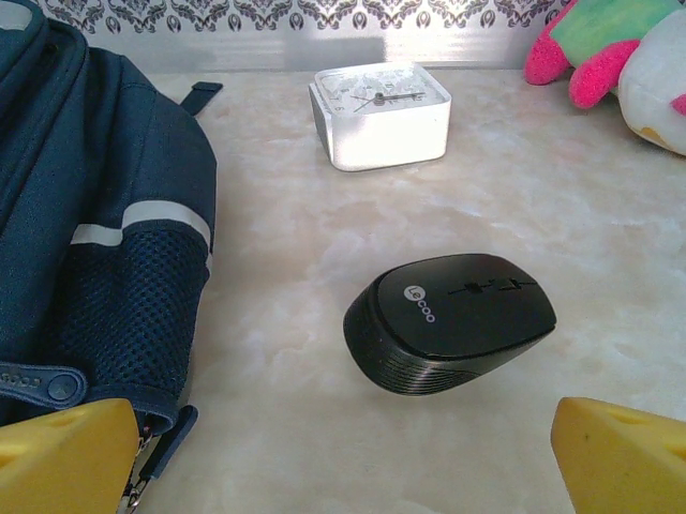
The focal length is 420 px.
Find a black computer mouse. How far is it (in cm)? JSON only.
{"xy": [440, 320], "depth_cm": 17.4}
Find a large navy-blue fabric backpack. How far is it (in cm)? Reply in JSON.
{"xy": [108, 165], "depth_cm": 19.9}
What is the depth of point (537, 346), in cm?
19.8
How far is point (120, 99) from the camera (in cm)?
22.1
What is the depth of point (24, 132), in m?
0.170
